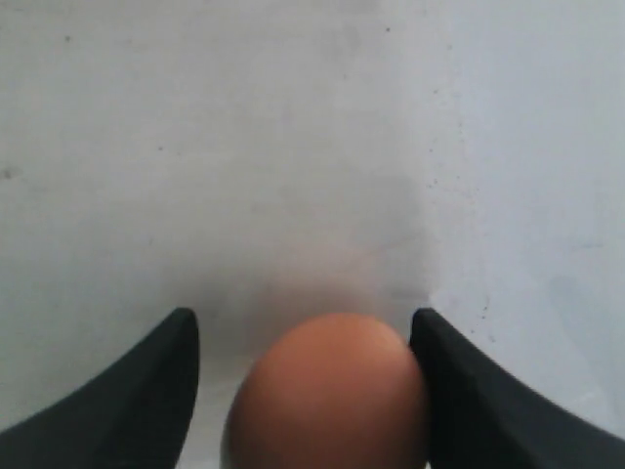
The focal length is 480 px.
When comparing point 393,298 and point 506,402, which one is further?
point 393,298

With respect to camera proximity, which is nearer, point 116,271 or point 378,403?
point 378,403

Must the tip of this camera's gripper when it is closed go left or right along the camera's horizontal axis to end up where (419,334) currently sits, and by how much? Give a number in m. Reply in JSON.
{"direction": "right", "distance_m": 0.026}

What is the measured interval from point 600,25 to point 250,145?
0.084 m

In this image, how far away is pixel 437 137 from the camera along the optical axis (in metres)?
0.116

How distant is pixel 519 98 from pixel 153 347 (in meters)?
0.097

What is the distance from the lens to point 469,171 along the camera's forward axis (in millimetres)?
119

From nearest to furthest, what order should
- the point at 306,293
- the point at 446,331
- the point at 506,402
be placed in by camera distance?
the point at 506,402
the point at 446,331
the point at 306,293

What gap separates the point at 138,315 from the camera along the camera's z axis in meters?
0.127

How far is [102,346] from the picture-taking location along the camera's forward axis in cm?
13.0

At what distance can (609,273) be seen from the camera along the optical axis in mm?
126

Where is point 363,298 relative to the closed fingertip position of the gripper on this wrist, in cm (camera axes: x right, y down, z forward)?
(1.5, -0.9, 0.8)

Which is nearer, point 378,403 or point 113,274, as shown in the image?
point 378,403

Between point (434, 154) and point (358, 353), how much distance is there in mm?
51

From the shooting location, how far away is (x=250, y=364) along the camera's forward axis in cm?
13.3

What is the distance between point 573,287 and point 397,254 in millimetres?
48

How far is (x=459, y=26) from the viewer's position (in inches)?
4.23

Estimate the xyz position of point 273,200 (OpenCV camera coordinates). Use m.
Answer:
(-0.009, -0.003, 0.119)

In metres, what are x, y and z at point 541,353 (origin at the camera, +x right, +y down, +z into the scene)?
(0.063, 0.038, 0.132)

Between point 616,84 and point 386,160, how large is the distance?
0.183ft

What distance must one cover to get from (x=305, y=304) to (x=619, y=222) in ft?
0.270

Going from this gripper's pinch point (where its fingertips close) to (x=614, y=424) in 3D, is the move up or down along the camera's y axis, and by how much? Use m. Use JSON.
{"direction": "down", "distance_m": 0.029}

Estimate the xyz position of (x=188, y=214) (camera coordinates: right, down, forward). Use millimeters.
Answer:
(-30, 0, 119)

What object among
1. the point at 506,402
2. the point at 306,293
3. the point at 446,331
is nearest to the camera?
the point at 506,402

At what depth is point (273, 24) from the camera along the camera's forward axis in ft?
0.348

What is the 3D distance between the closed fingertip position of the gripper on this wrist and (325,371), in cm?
2.5

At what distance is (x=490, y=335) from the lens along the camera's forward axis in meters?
0.132
